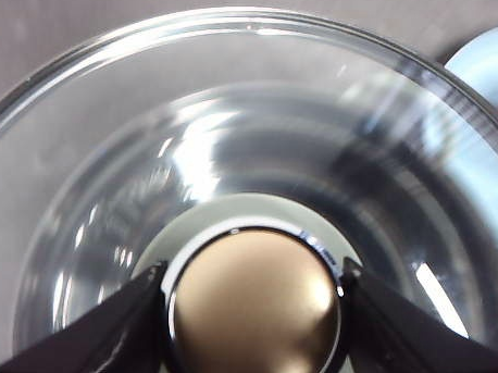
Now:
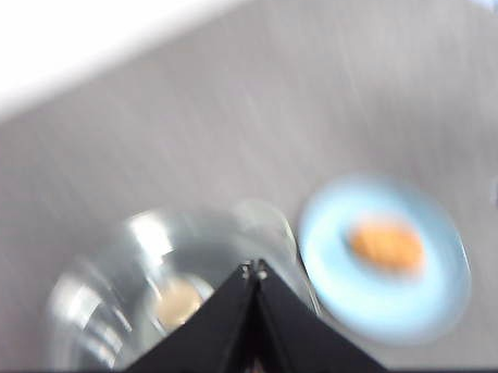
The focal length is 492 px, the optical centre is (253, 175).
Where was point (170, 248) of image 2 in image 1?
[217, 131]
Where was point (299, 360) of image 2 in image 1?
on the gripper
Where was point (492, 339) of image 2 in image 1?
out of view
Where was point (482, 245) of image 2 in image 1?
out of view
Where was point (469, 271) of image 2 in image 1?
out of view
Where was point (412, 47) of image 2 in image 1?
out of view
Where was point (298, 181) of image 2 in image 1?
out of view
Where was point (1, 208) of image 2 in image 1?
out of view
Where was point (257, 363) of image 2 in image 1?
on the gripper
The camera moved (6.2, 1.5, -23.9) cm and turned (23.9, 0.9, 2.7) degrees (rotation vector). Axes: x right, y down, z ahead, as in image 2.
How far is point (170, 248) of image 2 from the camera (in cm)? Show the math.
Match in image 1: (217, 131)
Lens distortion: small
Corrected for the turn = (217, 131) rotated by (-23.9, -0.9, -2.7) degrees = (210, 345)
Shift in y = 345 − 248 = 97 px
Pixels from centre = 345 − 175 = 170 px
Depth = (focal length × move down − pixels from centre × move ahead) ÷ shift = (492 × 1.5 − 170 × (-23.9)) ÷ 97 = (738 − (-4063)) ÷ 97 = 4801 ÷ 97 = 49.5 cm
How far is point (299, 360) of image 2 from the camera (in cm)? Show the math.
Match in image 1: it moves with the camera, so can't triangulate
Estimated depth ≈ 8.1 cm
